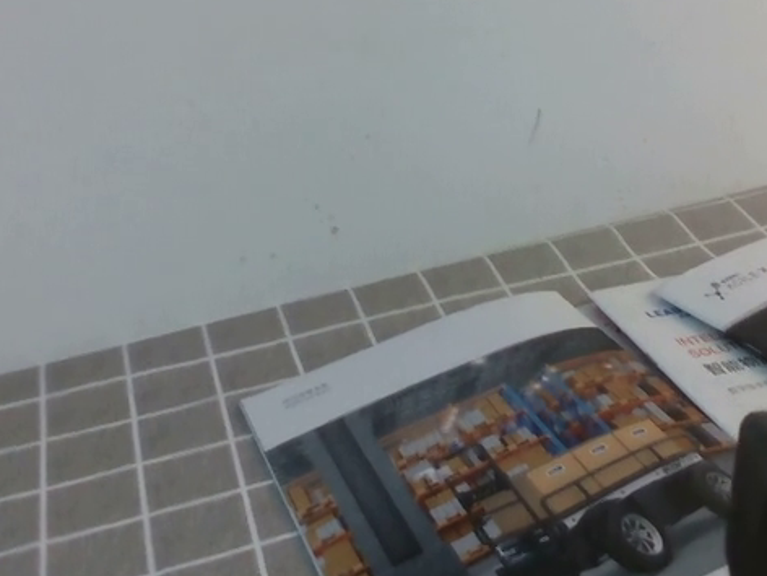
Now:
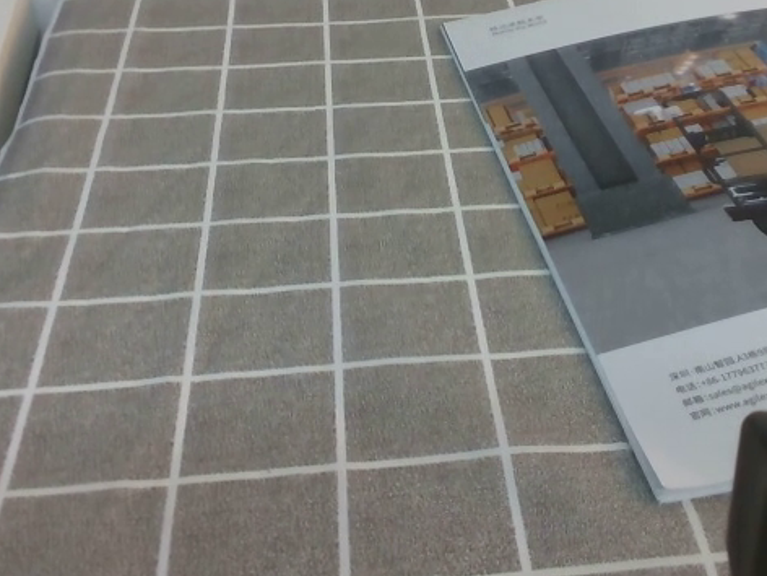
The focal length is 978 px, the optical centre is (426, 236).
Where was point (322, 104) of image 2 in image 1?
[139, 515]
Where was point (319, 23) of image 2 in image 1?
[127, 420]
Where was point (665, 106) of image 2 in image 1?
[437, 467]
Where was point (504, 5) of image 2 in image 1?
[294, 370]
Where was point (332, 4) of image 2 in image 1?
[137, 395]
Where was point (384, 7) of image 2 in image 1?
[186, 389]
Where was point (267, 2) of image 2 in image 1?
[76, 404]
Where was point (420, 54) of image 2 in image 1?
[223, 438]
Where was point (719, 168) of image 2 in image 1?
[486, 527]
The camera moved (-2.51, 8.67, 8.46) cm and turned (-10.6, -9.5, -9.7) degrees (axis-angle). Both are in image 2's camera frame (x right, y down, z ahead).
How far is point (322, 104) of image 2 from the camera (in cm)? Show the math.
In image 1: (139, 515)
Lens distortion: small
Without the rotation = (139, 515) rotated by (10.6, 9.5, 9.7) degrees = (289, 286)
Disparity in y = 286 - 104 = 182 px
Pixels from centre = 286 - 236 = 50 px
Depth = (focal length * move down - pixels from centre * move ahead) / disparity = (978 * 8.67 - 50 * 8.46) / 182 = (8479.26 - 423) / 182 = 8056.26 / 182 = 44.3 cm
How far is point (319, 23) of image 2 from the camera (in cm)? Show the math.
In image 1: (127, 420)
Lens distortion: small
Without the rotation = (127, 420) rotated by (10.6, 9.5, 9.7) degrees = (289, 197)
Disparity in y = 197 - 23 = 174 px
Pixels from centre = 197 - 236 = -39 px
Depth = (focal length * move down - pixels from centre * move ahead) / disparity = (978 * 8.67 - (-39) * 8.46) / 174 = (8479.26 - (-329.94)) / 174 = 8809.2 / 174 = 50.6 cm
